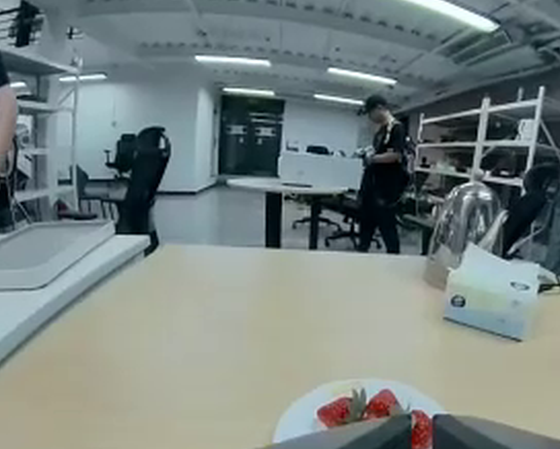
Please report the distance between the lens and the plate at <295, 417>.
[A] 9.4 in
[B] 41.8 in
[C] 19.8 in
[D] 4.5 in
A
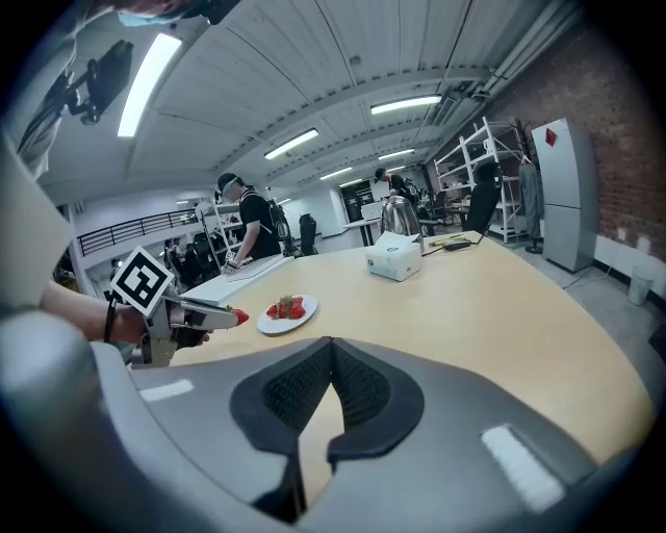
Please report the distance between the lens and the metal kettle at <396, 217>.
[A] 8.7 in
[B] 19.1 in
B
